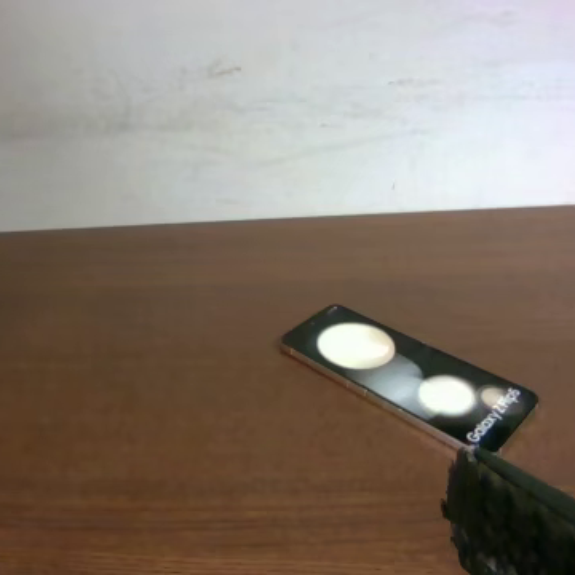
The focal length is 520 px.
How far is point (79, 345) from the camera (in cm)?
44.3
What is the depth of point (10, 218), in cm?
67.2
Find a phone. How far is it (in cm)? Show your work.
Location: (451, 398)
Edge pixels: (294, 329), (517, 429)
Apparent size = sqrt((517 - 294)^2 + (429 - 329)^2) = 244 px
Real size ≈ 17.0 cm
Distance from the camera = focal length * real size / apparent size = 520 * 17.0 / 244 = 36.2 cm
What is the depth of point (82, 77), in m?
0.573
